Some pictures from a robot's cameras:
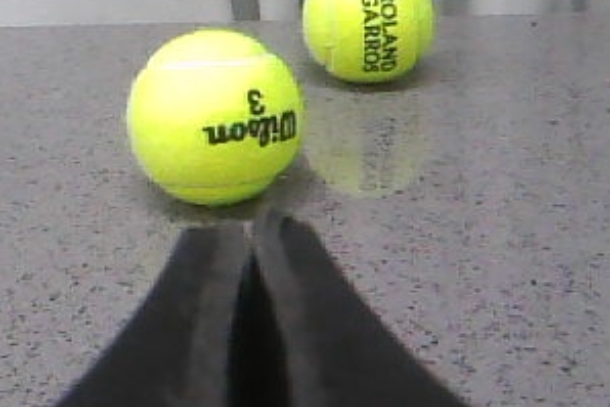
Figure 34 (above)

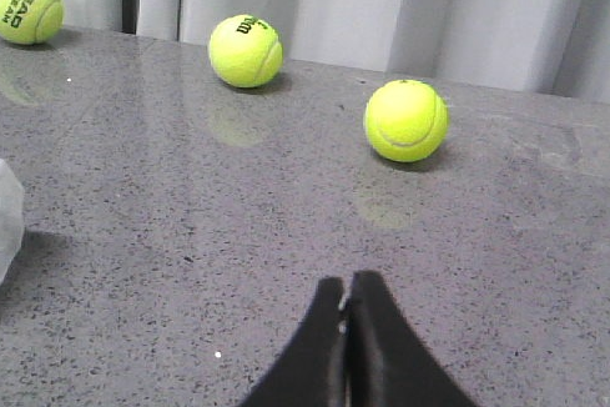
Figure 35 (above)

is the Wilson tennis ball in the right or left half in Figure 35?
Right
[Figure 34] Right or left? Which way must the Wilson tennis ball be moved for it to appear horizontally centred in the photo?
Right
